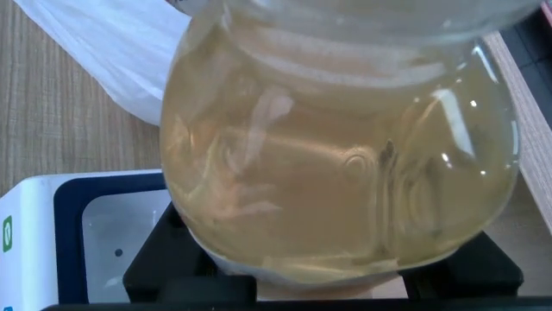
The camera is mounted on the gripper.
Give me the difference in range between pixel <128, 160> and pixel <59, 149>, the first being farther. In centimeters, please. 3.3
Pixel <110, 89> — depth, in centimeters? 21.2
Pixel <68, 291> is how far from the camera, in centimeters? 13.2
What's the depth to pixel <82, 238>, in centimeters? 14.4
